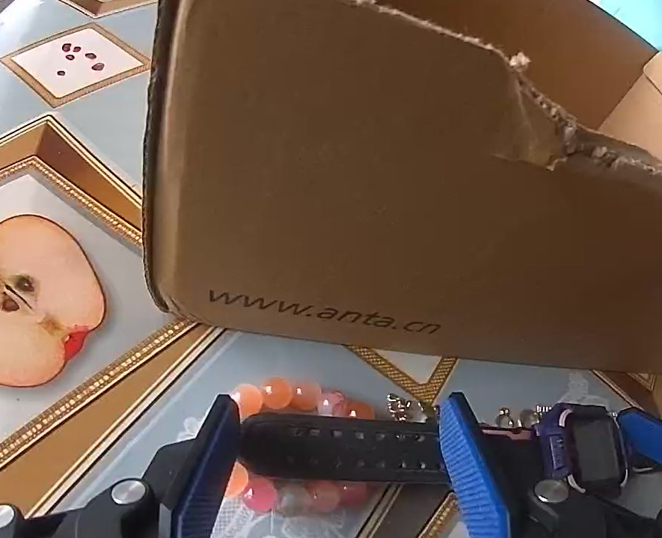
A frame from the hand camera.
The point at x=494, y=147 lies at roughly 8.7 cm from the camera.
The point at x=146, y=310 lies at roughly 14.7 cm from the camera.
The point at x=102, y=412 lies at roughly 12.2 cm from the camera.
